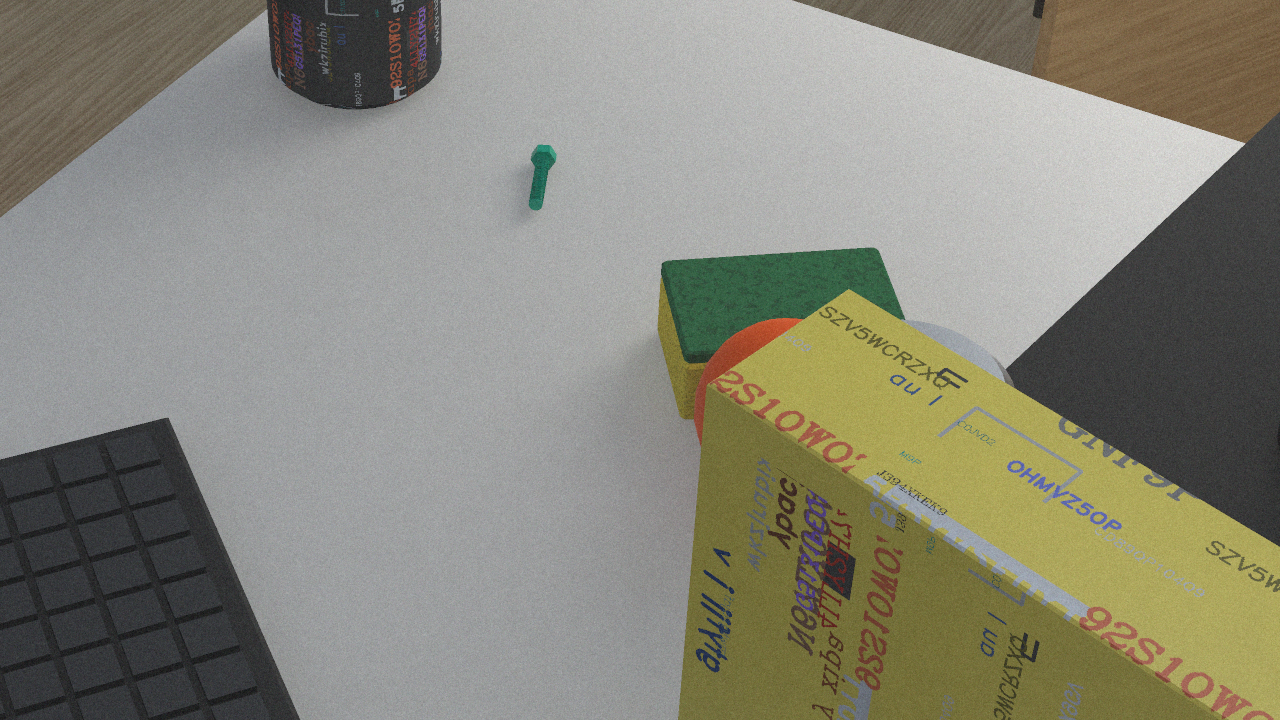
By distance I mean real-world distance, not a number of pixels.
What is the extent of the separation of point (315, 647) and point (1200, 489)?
1.081 feet

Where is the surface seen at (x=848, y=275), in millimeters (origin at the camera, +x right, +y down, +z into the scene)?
(80, -32, 874)

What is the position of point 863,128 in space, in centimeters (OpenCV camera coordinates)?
(9.9, -10.3, 101.0)

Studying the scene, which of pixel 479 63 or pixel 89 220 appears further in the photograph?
pixel 479 63

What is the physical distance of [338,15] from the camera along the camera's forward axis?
0.965 metres

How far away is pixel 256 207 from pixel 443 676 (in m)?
0.271

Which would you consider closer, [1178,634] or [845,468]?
[1178,634]

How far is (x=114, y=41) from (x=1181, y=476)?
1.975 m

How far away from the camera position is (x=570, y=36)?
3.466 ft

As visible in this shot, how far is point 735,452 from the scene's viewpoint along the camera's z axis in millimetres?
566

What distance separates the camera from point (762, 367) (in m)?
0.566

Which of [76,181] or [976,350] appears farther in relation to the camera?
[76,181]

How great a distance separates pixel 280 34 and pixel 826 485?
515 millimetres

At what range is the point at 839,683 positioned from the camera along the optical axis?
57.9cm

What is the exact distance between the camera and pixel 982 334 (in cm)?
90.5

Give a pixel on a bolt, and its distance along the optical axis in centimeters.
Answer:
(542,165), 96.6 centimeters

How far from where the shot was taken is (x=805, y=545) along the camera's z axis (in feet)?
1.846

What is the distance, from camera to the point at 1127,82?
1.782m
